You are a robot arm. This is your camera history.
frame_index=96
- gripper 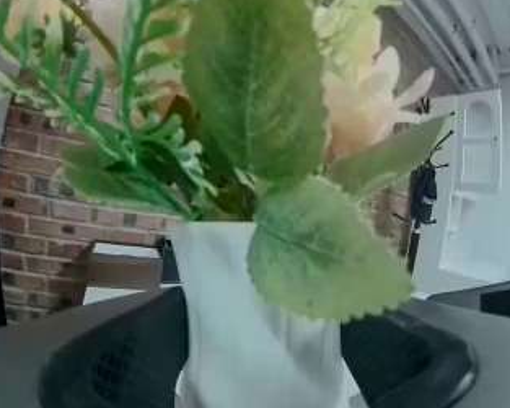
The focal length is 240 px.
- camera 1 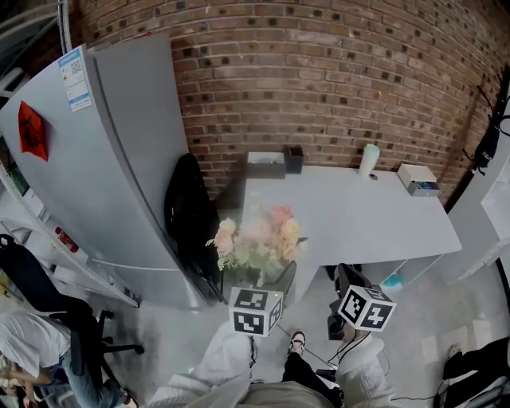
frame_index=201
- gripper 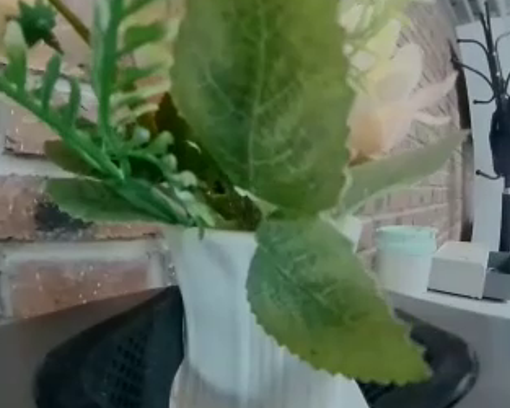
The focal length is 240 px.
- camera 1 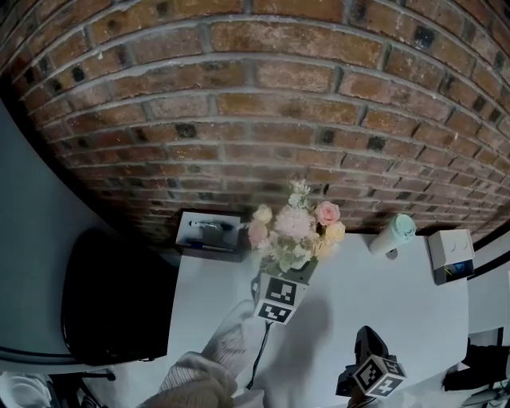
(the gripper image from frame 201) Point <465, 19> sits 1.335 m from the camera.
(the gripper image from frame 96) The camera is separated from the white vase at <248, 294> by 0.072 m.
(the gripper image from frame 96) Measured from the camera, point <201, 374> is 0.082 m away.
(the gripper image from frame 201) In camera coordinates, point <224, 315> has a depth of 0.071 m.
